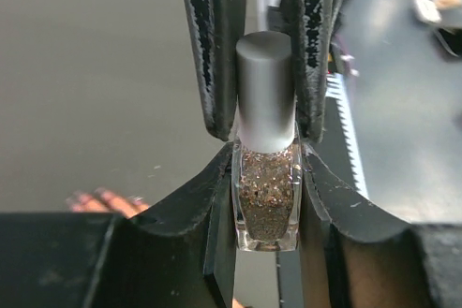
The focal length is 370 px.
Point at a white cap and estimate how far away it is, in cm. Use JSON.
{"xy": [265, 80], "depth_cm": 8.9}
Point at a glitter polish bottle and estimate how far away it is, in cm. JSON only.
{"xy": [267, 155], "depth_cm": 10.5}
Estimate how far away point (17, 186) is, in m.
0.36
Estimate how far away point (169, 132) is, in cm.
44.2
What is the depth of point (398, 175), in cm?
50.5
